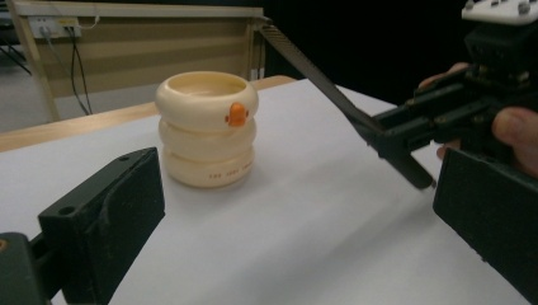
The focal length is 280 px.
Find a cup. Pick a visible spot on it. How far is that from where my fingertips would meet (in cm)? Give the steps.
Where the fingertips would meet: at (293, 157), depth ~ 11.2 cm
Cup: at (207, 127), depth ~ 25.0 cm
Ahead = object depth - fingertip depth = 25.0 - 11.2 = 13.8 cm
Right of the fingertips ~ -6.5 cm
Down from the fingertips ~ -2.4 cm
Distance = sqrt(ahead**2 + right**2 + down**2) = sqrt(13.8**2 + (-6.5)**2 + (-2.4)**2) = 15.4 cm
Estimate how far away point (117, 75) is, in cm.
143.0
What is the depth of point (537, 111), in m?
0.19
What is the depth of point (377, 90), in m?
1.26
